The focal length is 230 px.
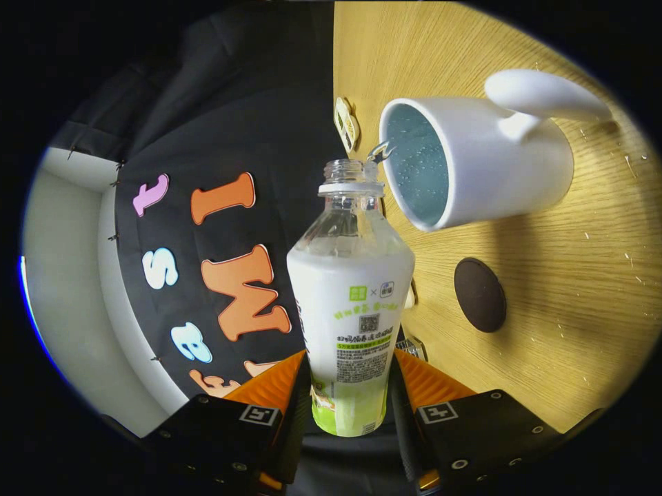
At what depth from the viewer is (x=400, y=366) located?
0.355 ft

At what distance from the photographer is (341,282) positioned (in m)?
0.08

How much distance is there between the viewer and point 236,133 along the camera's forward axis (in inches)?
30.29

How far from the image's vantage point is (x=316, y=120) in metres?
0.77

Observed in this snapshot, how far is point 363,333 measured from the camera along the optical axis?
8.8cm

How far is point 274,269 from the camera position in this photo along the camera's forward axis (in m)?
0.75

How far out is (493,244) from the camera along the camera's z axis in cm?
18.3

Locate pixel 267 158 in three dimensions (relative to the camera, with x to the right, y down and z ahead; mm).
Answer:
(-241, -387, 765)

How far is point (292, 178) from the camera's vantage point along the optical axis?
2.493 ft

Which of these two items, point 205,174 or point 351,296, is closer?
point 351,296

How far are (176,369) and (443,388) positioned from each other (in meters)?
1.25

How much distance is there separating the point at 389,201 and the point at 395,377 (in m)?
0.41

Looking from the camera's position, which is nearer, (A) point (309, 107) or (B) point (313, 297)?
(B) point (313, 297)

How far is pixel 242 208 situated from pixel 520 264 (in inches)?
31.61

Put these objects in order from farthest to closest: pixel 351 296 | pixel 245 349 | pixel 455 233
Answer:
pixel 245 349 → pixel 455 233 → pixel 351 296

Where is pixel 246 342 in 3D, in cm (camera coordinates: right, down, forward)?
(-32.8, 40.5, 74.4)

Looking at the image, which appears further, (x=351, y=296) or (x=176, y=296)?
(x=176, y=296)

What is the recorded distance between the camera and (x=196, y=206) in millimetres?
765

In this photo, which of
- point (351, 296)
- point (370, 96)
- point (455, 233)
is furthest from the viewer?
point (370, 96)

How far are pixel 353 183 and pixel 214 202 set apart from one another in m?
0.83

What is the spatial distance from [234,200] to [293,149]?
305mm

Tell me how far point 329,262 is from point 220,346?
3.006 ft

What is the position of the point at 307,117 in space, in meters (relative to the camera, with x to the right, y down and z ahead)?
(-0.108, -0.606, 0.767)
